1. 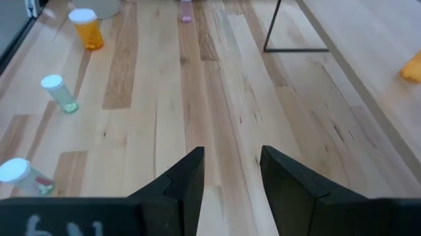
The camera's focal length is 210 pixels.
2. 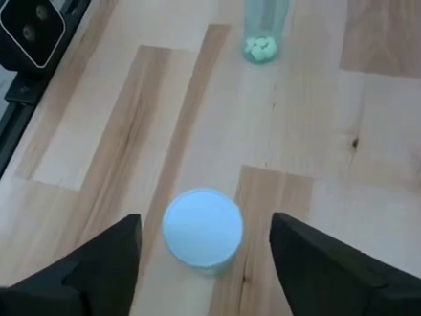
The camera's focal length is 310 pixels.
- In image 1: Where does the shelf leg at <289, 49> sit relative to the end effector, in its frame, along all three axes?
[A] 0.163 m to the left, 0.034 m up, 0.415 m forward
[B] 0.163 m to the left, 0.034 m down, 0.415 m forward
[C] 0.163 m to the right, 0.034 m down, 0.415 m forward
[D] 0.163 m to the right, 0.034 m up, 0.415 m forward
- D
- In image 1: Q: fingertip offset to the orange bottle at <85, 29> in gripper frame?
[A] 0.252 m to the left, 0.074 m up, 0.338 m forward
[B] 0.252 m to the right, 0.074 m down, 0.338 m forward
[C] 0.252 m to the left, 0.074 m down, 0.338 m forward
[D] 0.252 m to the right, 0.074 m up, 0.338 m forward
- A
